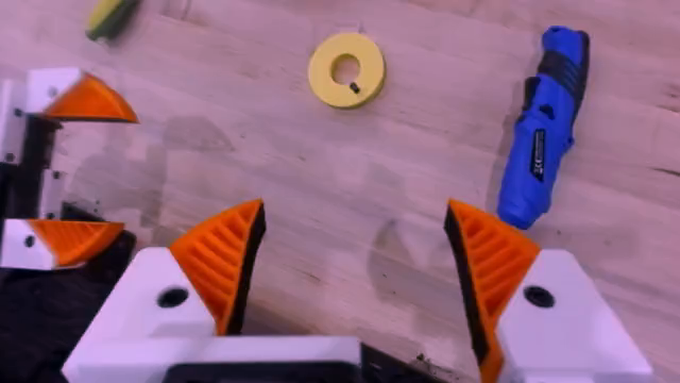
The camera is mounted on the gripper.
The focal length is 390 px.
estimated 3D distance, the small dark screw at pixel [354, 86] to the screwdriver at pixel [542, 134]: 20.0 cm
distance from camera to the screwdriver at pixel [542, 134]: 37.1 cm
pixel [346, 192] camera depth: 45.5 cm
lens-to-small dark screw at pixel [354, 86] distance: 43.7 cm
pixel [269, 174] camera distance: 47.8 cm
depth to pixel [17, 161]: 33.8 cm
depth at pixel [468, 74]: 43.4 cm
